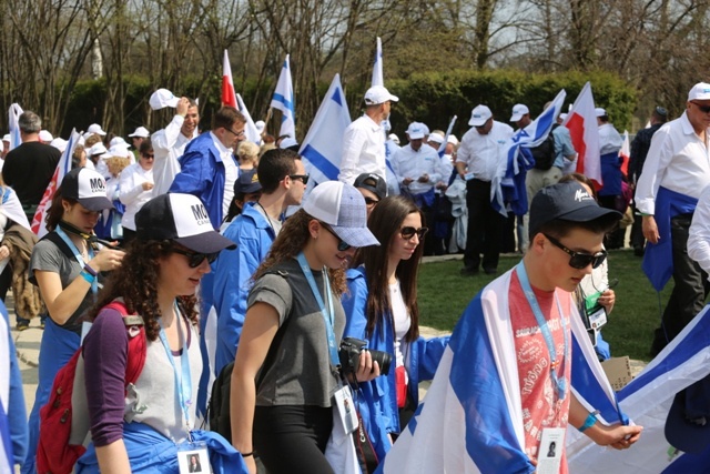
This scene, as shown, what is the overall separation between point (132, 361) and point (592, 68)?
27482mm

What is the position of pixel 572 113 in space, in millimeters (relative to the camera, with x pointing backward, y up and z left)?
(-14125, 1554, -2751)

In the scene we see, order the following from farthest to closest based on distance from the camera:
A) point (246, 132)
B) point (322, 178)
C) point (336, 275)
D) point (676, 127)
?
1. point (246, 132)
2. point (322, 178)
3. point (676, 127)
4. point (336, 275)

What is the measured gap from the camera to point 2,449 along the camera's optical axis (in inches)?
124

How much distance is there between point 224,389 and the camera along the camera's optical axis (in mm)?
4254

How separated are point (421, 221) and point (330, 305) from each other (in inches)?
35.8

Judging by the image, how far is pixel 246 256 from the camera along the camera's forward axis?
561cm

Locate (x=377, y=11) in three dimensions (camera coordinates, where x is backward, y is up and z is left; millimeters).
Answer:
(-26703, 5372, -542)

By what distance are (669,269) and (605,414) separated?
15.7 ft

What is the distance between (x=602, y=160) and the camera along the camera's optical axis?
16.2 metres

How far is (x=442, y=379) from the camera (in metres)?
3.50

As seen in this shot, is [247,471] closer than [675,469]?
Yes

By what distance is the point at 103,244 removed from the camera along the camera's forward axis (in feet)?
17.5

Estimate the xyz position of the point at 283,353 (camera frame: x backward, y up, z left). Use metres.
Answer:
(-4.09, -0.43, 0.26)

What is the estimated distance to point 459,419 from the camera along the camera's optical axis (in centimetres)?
340

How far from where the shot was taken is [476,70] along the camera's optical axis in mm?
30359

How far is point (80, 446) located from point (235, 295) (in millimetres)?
2166

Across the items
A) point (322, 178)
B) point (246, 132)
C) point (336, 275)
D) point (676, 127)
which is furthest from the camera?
point (246, 132)

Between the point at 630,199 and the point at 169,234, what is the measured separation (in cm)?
1361

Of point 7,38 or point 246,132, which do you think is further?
point 7,38

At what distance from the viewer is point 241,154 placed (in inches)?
384

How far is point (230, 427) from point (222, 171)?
5132 millimetres

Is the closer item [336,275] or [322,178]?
[336,275]
